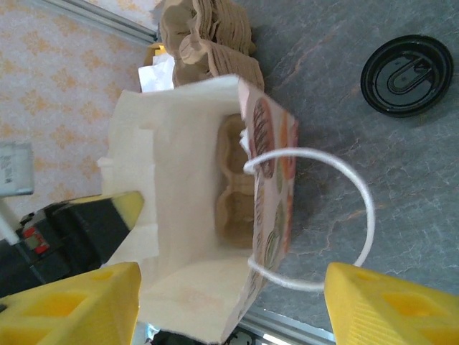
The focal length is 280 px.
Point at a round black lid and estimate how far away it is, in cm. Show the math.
Position in the image: (407, 75)
Edge pixels: (390, 41), (424, 110)
Span in pixels = √((424 − 390)² + (110 − 41)²) = 77 px
True span ≈ 9.0 cm
Depth = focal length × true span ÷ span in pixels = 280 × 9.0 ÷ 77 = 32.7 cm
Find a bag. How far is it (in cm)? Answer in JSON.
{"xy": [185, 122], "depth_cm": 31.9}
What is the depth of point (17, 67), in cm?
62.5
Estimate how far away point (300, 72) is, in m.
0.466
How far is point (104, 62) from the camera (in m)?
0.764
